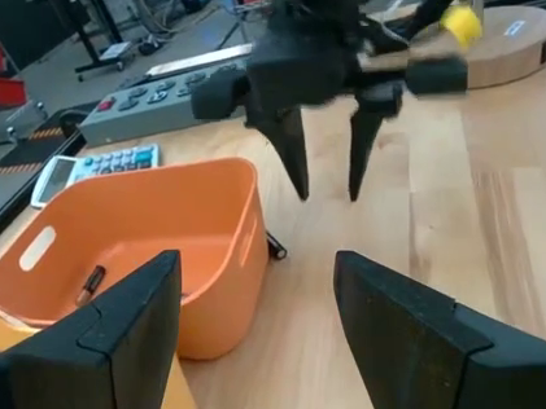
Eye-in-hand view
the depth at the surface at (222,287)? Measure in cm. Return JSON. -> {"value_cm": 25.1}
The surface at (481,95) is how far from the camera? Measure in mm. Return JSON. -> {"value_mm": 459}
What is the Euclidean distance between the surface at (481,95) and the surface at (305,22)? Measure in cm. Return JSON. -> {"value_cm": 27.1}
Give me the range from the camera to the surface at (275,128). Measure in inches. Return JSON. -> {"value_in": 12.4}
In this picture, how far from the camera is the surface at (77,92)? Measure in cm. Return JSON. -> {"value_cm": 462.6}
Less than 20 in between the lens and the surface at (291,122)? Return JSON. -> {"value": true}
